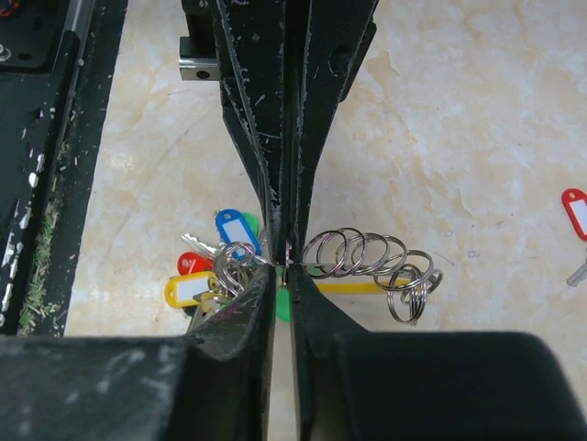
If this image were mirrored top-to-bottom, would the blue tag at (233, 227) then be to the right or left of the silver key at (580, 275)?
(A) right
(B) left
B
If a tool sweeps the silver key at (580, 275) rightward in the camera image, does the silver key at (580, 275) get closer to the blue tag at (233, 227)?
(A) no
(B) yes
A
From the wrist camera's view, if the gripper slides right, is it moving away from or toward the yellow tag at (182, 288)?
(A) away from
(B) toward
A
